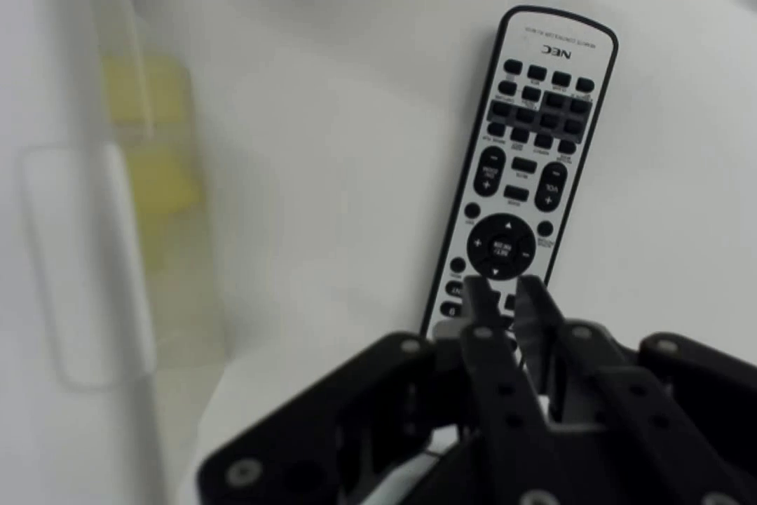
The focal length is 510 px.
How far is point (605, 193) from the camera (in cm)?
24.7
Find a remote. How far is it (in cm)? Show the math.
Location: (516, 176)
Endpoints: (465, 164), (574, 193)
Span in the image = sqrt((574 - 465)^2 + (193 - 164)^2) = 113 px
Physical span ≈ 5.1 cm
Depth = focal length * physical span / span in the image = 510 * 5.1 / 113 = 23.0 cm
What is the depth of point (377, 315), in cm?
25.9
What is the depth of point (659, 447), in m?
0.081
